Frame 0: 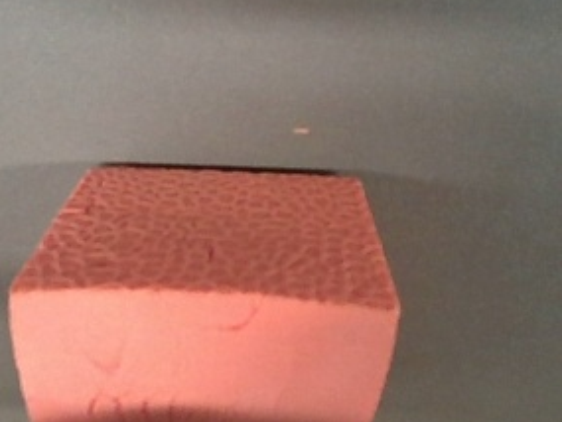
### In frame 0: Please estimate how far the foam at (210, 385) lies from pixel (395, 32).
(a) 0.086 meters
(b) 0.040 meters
(a)

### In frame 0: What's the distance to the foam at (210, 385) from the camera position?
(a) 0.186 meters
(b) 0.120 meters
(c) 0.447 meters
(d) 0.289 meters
(b)

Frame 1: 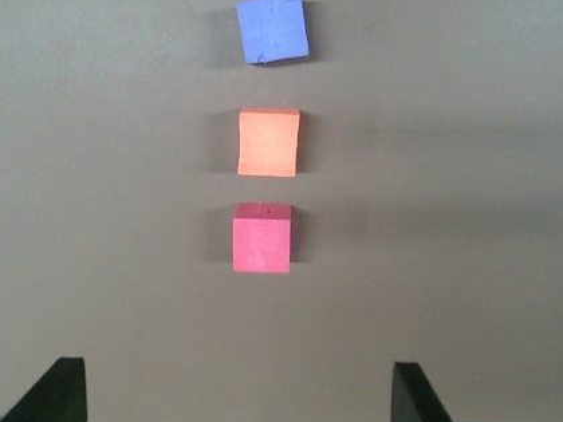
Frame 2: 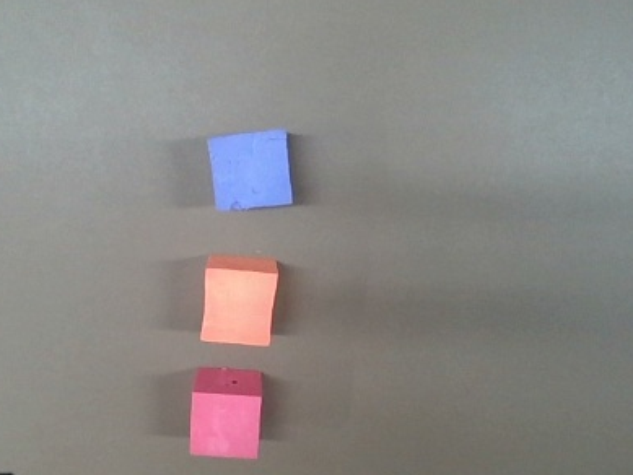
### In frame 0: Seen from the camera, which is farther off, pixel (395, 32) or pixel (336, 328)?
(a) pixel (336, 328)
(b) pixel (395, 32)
(b)

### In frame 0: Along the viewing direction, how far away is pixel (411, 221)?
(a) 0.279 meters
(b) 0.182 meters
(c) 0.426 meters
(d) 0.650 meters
(b)

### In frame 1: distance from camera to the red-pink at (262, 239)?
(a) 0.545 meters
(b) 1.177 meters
(a)

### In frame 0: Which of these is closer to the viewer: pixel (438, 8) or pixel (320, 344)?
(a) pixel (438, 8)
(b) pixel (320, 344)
(b)

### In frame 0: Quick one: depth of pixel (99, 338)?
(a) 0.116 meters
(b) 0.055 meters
(a)

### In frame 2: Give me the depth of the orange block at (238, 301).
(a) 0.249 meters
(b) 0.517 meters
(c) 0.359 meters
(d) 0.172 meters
(b)

